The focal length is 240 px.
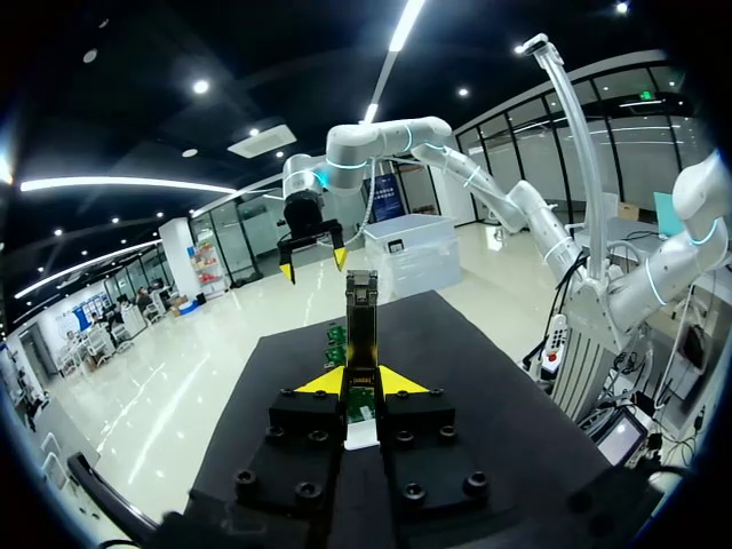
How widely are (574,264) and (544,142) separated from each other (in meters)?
3.802

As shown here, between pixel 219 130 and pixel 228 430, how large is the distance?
3.450m

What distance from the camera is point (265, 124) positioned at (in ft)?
8.845

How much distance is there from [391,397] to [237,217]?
6.324 meters

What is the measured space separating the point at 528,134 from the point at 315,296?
4520mm

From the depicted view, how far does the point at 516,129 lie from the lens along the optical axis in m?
3.110

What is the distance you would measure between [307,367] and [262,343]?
28.8 centimetres

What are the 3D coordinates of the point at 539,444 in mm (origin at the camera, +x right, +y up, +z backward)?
(255, -248, -226)

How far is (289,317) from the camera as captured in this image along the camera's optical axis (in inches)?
119.26

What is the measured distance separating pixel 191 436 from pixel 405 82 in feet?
15.134

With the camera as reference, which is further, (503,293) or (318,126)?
(318,126)

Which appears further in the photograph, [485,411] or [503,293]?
[503,293]

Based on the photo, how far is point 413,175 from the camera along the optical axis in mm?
5474

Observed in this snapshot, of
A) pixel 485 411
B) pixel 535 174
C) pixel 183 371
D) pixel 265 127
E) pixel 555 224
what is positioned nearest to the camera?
pixel 485 411

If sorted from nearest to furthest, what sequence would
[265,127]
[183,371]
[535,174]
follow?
[183,371] < [265,127] < [535,174]

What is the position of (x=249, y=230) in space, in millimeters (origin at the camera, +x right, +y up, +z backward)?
(-2918, 1180, -5341)

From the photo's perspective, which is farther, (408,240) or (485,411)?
(408,240)

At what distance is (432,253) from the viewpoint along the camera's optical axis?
2.608 m

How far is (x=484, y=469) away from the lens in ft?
0.757

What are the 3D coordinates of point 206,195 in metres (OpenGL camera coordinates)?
(-3.996, 2.057, -4.700)

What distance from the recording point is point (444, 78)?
7.892 feet

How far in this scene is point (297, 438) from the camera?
65 mm

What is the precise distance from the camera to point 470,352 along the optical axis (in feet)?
1.639
